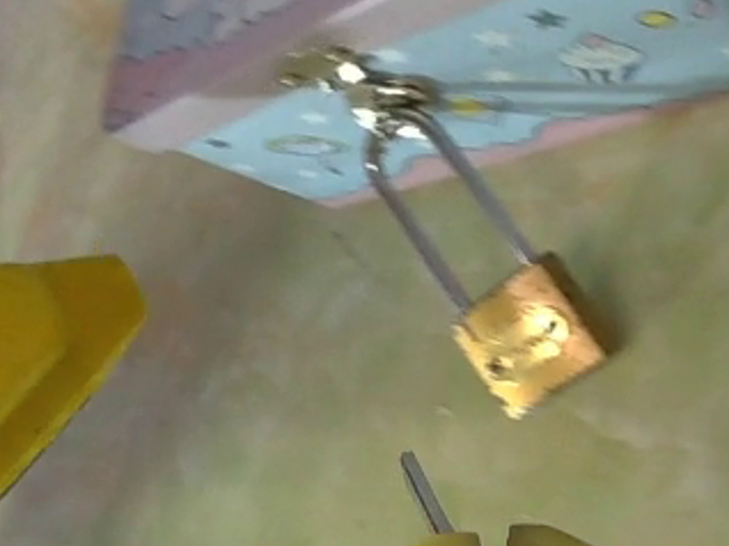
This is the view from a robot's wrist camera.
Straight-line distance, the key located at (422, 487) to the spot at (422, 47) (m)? 0.109
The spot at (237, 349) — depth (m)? 0.313
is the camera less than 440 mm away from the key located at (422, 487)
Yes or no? yes
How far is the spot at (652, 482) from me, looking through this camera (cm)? 17.5
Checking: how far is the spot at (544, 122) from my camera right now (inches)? 8.2
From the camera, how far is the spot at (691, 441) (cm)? 17.0
